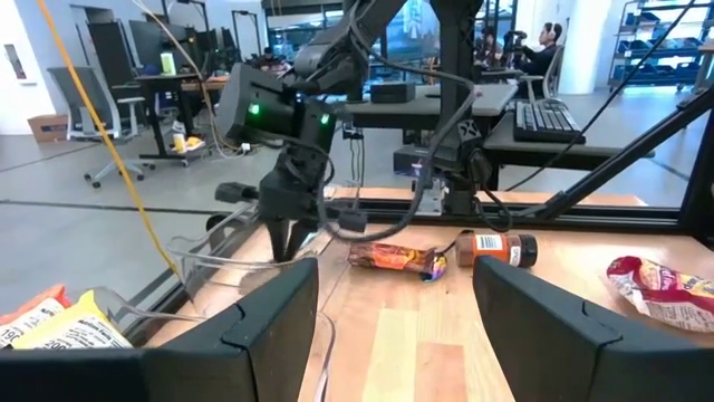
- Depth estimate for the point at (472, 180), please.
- 61cm
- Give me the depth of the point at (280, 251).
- 44cm
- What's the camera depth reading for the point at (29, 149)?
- 479cm
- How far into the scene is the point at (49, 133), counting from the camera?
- 503cm
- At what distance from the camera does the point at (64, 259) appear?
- 222cm
